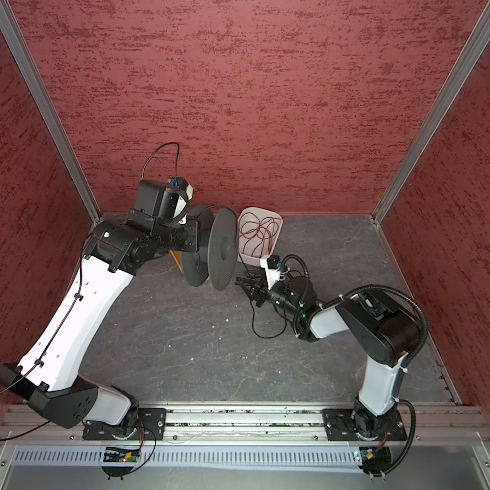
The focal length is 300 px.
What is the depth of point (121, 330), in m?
0.92
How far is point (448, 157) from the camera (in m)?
0.88
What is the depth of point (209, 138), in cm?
99.1
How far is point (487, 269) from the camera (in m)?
0.76
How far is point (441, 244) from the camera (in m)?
0.92
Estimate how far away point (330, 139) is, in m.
0.99
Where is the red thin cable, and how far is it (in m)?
(264, 228), 1.178 m
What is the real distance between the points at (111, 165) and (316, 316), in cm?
87.9
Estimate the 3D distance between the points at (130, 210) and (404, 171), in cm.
102.2
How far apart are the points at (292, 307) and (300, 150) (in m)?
0.56
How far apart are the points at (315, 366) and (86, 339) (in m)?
0.67
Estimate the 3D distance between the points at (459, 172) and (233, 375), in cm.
87.1
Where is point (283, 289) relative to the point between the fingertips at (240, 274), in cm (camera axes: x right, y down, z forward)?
11.4, 3.5, -6.9
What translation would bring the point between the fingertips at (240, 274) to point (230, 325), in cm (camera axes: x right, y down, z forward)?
-3.1, 16.8, 4.6
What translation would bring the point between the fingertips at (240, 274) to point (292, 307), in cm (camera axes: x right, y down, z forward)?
13.2, 7.9, -9.9
